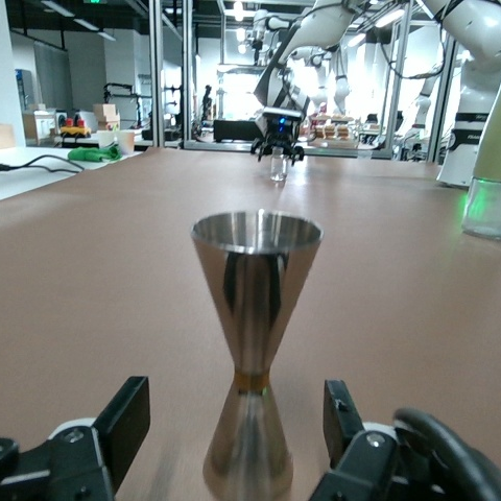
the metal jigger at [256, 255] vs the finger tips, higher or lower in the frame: higher
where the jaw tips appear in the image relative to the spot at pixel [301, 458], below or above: above
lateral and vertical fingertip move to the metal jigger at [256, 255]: right 0.9 centimetres; up 6.6 centimetres
